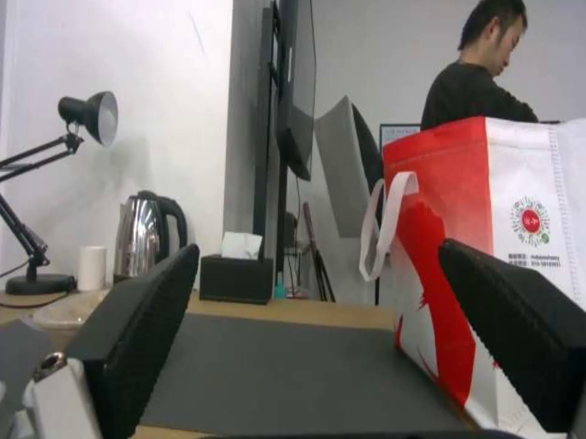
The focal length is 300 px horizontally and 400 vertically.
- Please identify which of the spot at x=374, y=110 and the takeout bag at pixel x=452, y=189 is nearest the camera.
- The takeout bag at pixel x=452, y=189.
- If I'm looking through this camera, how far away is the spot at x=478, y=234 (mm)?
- 343 mm.
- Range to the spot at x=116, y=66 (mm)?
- 1034 mm.
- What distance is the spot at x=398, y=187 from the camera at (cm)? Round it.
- 40 cm.
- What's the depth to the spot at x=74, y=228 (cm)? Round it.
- 104 cm.
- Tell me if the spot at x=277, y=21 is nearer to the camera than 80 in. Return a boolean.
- True
